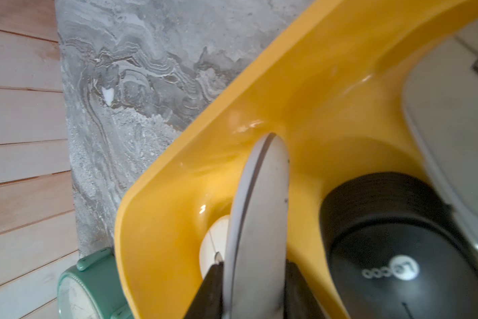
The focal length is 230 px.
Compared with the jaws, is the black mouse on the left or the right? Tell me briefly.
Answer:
Looks like right.
